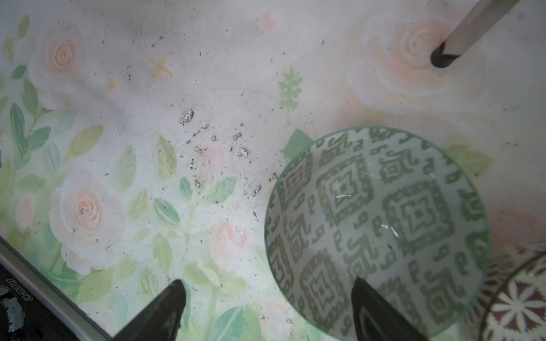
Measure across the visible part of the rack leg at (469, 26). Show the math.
Actual size: about 1.6 cm
Edges: (463, 19), (480, 37)
Size in the image = sqrt((480 - 463)^2 + (37 - 19)^2) = 25 px
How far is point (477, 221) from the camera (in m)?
0.102
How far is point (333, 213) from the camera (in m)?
0.163
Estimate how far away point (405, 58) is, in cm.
15.5
